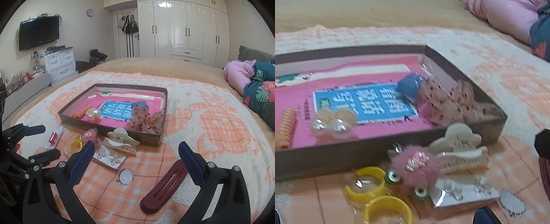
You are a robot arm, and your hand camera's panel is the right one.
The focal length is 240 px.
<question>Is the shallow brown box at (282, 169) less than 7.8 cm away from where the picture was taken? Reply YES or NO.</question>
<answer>NO.</answer>
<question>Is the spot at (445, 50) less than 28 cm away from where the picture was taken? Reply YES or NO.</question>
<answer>NO.</answer>
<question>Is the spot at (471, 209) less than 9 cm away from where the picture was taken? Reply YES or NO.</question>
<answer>NO.</answer>
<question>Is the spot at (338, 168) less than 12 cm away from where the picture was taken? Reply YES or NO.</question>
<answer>NO.</answer>
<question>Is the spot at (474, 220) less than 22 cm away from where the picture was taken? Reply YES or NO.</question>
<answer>YES.</answer>
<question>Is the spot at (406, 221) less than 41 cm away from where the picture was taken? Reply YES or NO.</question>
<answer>YES.</answer>
